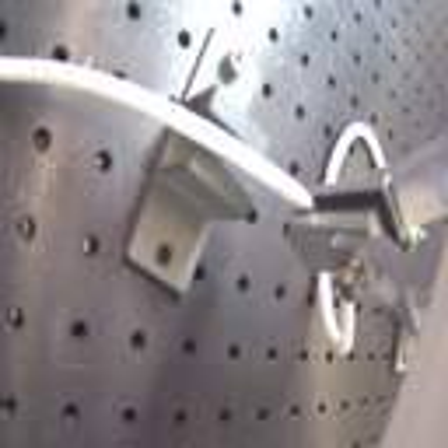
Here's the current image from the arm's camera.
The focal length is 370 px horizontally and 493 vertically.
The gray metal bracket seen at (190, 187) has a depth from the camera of 14 centimeters.
